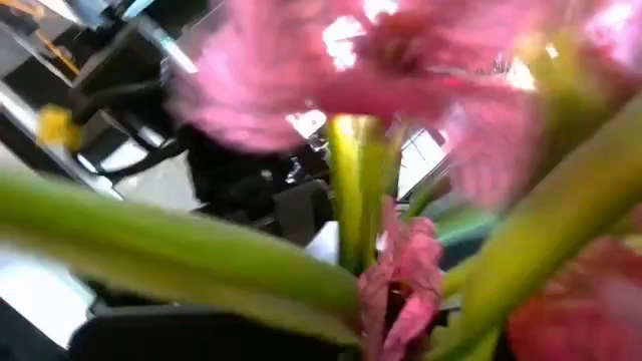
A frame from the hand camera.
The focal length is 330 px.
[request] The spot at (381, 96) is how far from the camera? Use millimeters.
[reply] about 89 mm
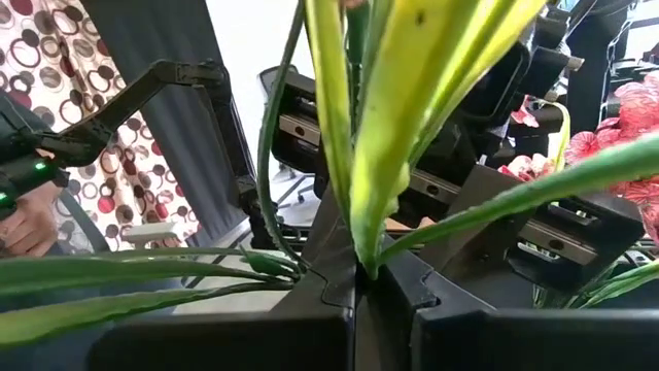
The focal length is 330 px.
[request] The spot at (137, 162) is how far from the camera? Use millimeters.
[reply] about 2096 mm
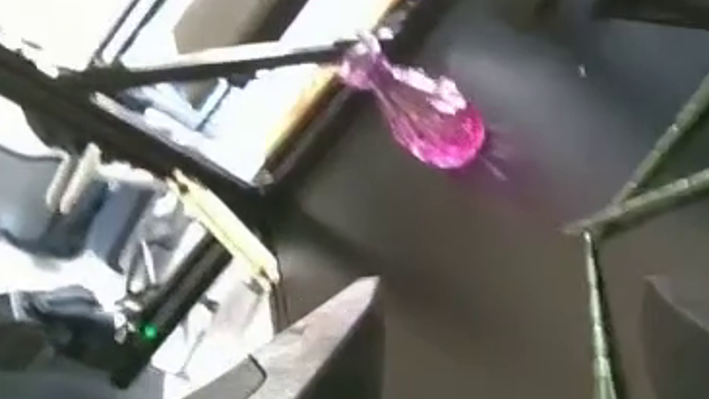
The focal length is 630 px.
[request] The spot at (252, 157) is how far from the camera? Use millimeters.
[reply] about 766 mm
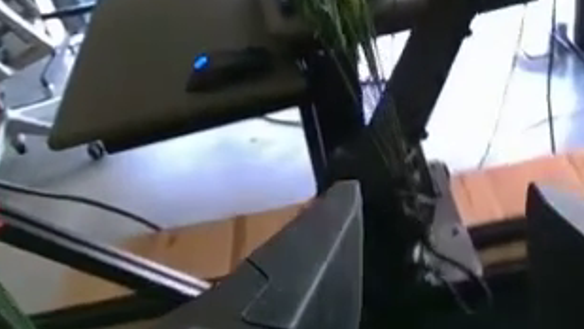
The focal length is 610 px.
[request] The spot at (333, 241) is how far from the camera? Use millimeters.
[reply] about 79 mm
